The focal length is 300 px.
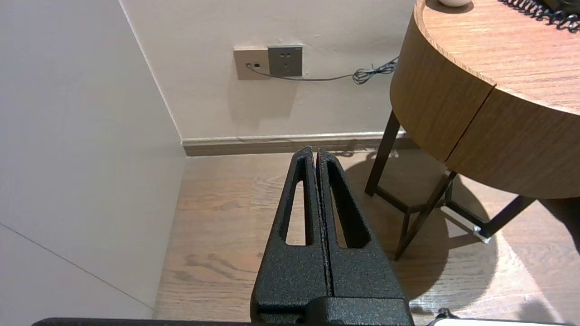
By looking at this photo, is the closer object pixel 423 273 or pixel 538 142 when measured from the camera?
pixel 538 142

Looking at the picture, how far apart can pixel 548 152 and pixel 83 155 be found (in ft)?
2.257

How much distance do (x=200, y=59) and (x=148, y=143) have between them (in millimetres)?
255

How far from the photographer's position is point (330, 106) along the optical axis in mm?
903

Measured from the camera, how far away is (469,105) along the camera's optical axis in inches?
15.10

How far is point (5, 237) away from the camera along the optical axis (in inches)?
13.72

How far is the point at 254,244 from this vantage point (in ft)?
2.763

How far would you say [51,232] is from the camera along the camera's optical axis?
0.418 metres

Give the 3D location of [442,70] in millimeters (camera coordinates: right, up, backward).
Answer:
(206, 132, -397)

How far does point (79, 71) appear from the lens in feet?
1.606

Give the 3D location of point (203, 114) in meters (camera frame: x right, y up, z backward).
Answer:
(-0.274, 0.164, -0.909)

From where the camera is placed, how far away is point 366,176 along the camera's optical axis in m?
0.979

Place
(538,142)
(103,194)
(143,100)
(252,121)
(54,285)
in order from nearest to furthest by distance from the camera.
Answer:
(538,142) < (54,285) < (103,194) < (143,100) < (252,121)

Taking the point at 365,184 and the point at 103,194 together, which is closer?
the point at 103,194

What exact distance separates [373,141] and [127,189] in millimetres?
770

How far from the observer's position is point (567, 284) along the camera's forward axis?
756 millimetres

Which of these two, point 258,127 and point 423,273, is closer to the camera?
point 423,273

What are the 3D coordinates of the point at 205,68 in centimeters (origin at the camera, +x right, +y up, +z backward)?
(-22.9, 26.3, -77.3)

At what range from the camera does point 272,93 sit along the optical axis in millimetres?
851

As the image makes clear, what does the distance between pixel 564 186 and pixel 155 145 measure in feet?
2.754

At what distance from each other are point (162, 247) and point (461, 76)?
0.792 meters

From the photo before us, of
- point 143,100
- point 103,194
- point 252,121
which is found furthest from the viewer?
point 252,121

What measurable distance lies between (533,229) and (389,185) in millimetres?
427
